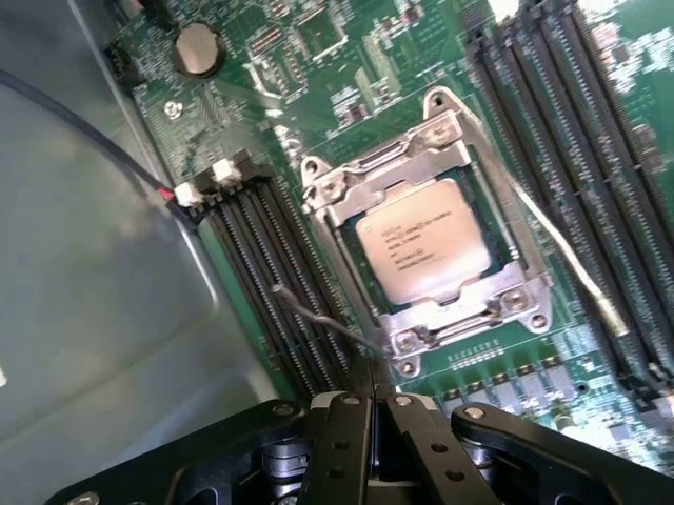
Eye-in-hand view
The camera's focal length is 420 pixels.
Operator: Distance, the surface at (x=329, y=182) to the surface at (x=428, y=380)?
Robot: 4 inches
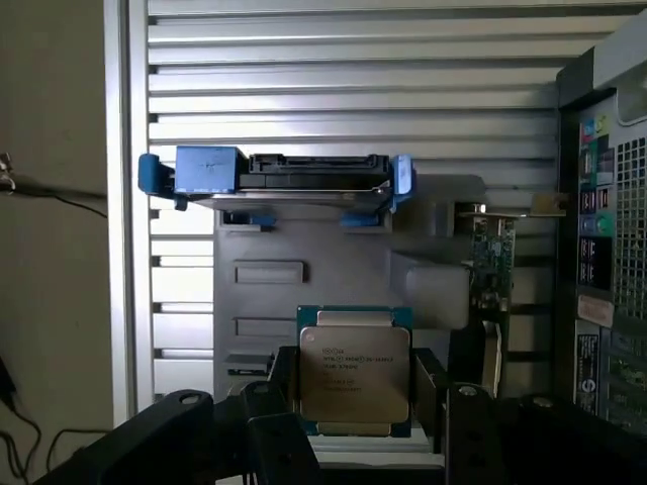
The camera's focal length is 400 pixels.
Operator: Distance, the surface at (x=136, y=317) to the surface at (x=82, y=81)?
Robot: 44 inches
